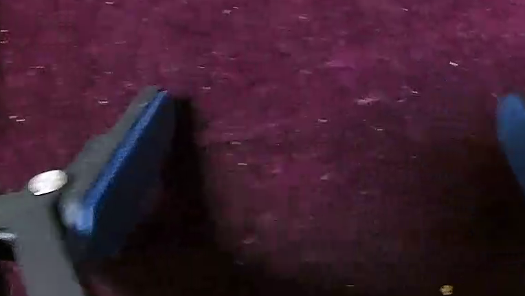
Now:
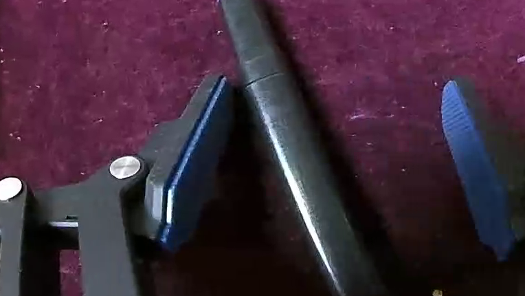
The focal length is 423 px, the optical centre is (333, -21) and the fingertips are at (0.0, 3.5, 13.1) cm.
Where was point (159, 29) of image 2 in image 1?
[165, 8]
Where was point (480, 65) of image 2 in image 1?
[495, 50]
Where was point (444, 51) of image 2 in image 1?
[458, 35]
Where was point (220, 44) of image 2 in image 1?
[228, 24]
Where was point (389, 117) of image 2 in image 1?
[400, 102]
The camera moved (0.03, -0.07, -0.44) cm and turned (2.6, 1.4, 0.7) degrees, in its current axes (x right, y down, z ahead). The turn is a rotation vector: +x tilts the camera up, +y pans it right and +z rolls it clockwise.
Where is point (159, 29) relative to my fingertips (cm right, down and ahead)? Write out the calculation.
Same point in image 1: (165, 8)
Lens distortion: too large to triangulate
Estimated depth ≈ 13.6 cm
Right of the camera ≈ -6.0 cm
Down from the camera ≈ 1.7 cm
From the fingertips = (right, down, depth) − fingertips = (-6.0, 1.7, 13.6) − (0.0, 3.5, 13.1) = (-6.0, -1.8, 0.5) cm
Between the fingers? no
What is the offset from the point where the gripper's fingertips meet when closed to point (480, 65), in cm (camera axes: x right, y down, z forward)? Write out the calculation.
Same point in image 1: (495, 50)
Lens distortion: too large to triangulate
Estimated depth ≈ 13.2 cm
Right of the camera ≈ 4.9 cm
Down from the camera ≈ 2.8 cm
From the fingertips = (right, down, depth) − fingertips = (4.9, 2.8, 13.2) − (0.0, 3.5, 13.1) = (4.9, -0.7, 0.1) cm
Between the fingers? maybe
